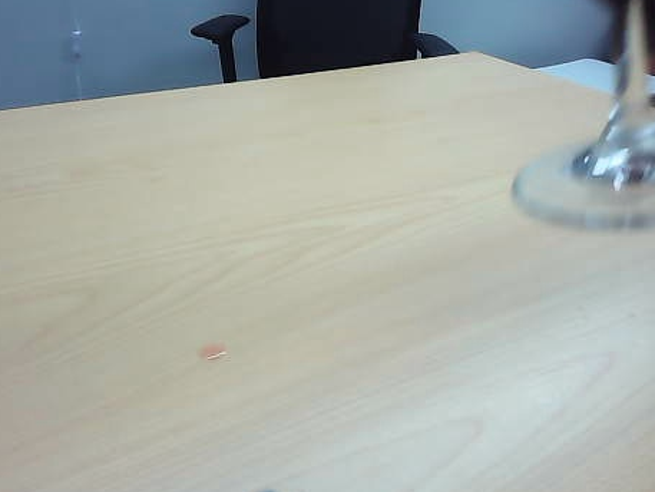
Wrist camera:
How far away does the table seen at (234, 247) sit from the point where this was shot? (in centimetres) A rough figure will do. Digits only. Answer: 46
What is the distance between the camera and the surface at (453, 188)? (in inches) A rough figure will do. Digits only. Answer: 22
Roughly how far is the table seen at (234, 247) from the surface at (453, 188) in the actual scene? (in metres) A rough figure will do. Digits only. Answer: 0.21
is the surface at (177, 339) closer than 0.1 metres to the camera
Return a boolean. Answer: false
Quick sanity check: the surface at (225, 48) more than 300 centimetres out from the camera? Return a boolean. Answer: false
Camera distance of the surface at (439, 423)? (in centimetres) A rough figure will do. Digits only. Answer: 31
